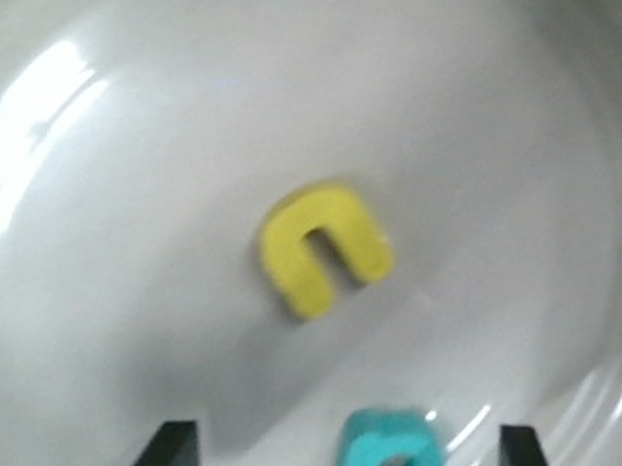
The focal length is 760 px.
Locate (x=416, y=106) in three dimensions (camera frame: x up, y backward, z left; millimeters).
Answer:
(27, -156, -22)

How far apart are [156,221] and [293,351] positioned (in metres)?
0.042

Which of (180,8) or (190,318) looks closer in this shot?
(180,8)

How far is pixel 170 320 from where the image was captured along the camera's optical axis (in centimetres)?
16.6

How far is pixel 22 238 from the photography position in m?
0.157

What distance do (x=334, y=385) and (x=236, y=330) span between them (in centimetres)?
2.6

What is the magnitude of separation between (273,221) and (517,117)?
0.056 meters

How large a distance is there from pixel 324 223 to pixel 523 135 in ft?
0.156

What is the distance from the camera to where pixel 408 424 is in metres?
0.176

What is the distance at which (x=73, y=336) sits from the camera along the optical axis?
0.539ft

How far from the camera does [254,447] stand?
0.581ft

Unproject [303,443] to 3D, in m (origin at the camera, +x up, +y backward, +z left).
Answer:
(-0.048, -0.178, 0.001)

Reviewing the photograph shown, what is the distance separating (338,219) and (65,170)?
0.178 ft

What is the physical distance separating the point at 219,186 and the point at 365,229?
0.102ft

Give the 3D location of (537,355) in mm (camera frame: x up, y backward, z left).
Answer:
(-29, -177, -54)

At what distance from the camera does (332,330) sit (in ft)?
0.559

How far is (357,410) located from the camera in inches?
6.97

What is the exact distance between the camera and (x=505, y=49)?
0.497ft

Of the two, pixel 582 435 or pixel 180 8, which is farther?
pixel 582 435

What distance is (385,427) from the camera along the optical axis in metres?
0.175
